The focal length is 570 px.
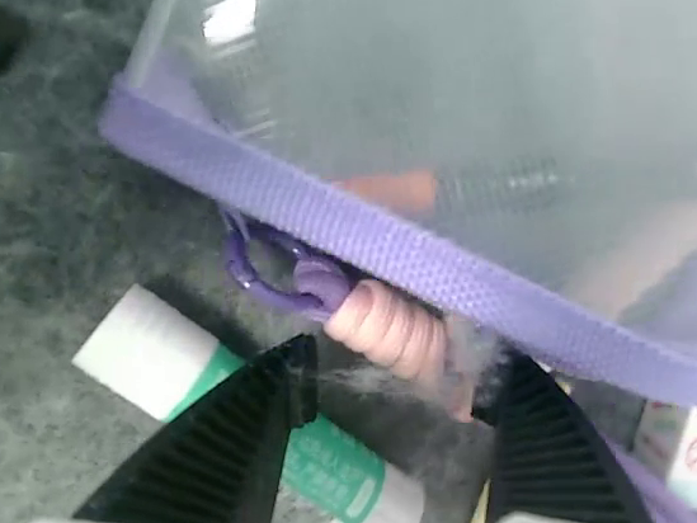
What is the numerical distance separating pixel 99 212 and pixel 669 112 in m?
0.128

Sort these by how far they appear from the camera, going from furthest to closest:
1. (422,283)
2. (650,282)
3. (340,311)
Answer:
(650,282)
(340,311)
(422,283)

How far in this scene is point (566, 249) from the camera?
133mm

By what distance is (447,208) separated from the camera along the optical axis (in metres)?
0.129

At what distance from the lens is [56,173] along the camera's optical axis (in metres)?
0.121

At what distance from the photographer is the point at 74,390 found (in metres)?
0.132

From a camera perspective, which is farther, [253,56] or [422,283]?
[253,56]

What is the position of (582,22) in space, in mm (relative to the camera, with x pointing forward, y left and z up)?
(123, -51, 52)

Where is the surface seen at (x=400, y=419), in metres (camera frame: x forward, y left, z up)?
(0.141, -0.013, -0.039)

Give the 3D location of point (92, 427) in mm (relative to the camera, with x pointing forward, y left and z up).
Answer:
(134, 59, -38)

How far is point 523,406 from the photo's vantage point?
0.344ft

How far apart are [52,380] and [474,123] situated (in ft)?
0.362

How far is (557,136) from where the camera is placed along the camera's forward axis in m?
0.128

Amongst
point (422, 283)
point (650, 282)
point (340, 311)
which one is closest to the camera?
point (422, 283)

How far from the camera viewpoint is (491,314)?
0.315ft

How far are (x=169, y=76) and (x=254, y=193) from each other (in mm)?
41

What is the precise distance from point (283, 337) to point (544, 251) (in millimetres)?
64

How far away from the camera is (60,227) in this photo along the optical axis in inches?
4.85

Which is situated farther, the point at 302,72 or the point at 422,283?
the point at 302,72

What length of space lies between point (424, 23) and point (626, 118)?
51mm

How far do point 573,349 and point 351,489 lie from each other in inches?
2.35

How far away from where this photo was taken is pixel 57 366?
13.1 cm

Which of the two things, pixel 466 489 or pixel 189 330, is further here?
pixel 466 489
